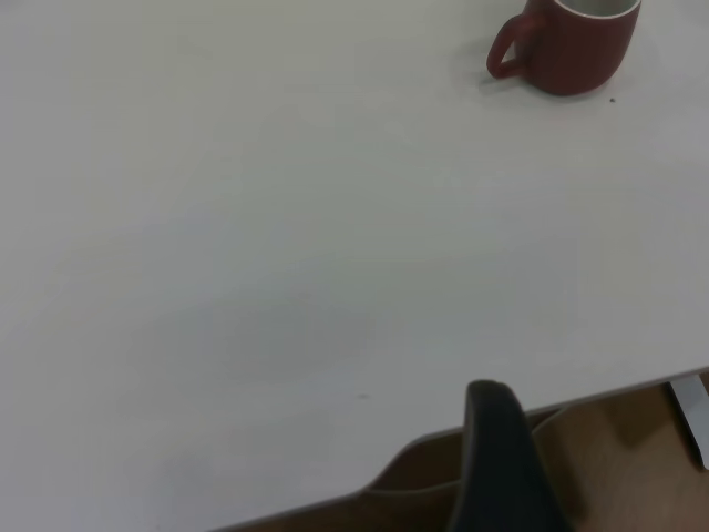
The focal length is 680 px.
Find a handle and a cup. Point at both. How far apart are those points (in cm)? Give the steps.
Handle: at (521, 27), depth ≈ 53.2 cm
Cup: at (572, 43), depth ≈ 53.4 cm
Offset across the image ≈ 4.2 cm
Depth offset = 53.4 - 53.2 = 0.2 cm
Straight-line distance = √(offset across the image² + depth offset²) = √(4.2² + 0.2²) = 4.2 cm
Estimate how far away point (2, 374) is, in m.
0.46
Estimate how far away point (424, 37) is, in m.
0.62
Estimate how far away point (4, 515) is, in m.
0.42
